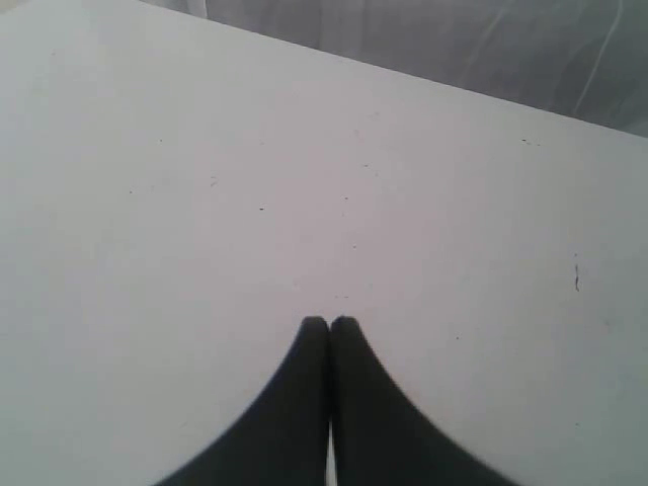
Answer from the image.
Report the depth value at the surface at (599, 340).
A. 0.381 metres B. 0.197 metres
A
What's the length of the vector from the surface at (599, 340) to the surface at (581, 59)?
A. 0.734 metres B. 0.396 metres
B
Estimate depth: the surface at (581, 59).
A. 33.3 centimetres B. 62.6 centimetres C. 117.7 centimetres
B
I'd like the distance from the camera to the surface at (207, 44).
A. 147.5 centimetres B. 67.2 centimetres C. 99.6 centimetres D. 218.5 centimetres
B
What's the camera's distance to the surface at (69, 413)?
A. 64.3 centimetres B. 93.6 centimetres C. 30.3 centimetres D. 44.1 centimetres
C
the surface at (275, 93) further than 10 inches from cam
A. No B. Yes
B
